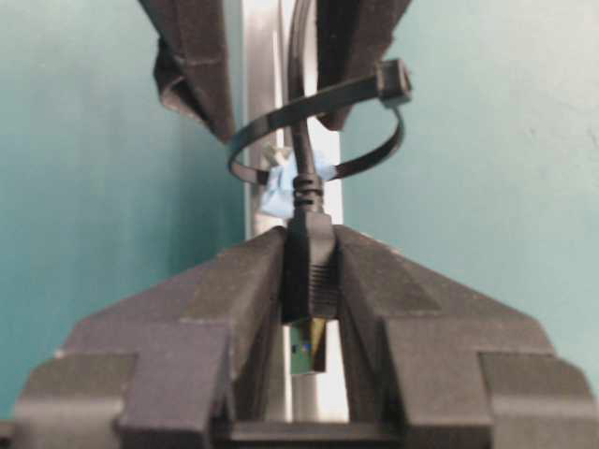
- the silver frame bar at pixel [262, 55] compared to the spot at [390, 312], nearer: the spot at [390, 312]
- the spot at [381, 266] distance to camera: 95 mm
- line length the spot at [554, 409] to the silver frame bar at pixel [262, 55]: 162 mm
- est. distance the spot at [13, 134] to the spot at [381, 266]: 158 mm
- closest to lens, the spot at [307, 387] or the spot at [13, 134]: the spot at [307, 387]
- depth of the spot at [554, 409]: 56 mm
